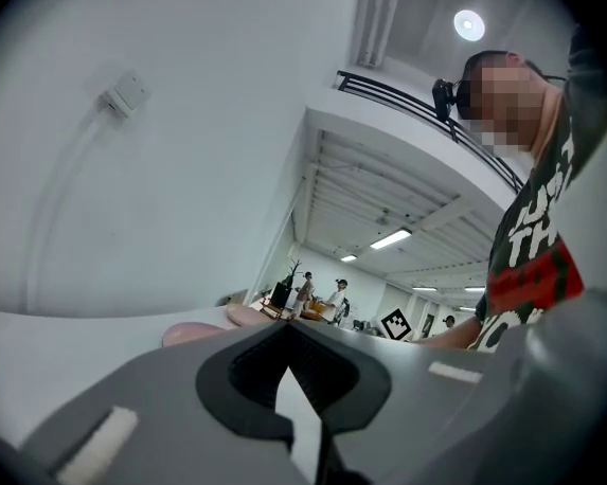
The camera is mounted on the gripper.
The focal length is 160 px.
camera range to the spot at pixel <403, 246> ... 342 centimetres.
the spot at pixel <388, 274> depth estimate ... 570 centimetres.
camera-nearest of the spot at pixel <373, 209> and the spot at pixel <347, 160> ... The spot at pixel <347, 160>.
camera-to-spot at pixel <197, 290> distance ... 72 centimetres.
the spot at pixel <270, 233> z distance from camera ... 176 centimetres.
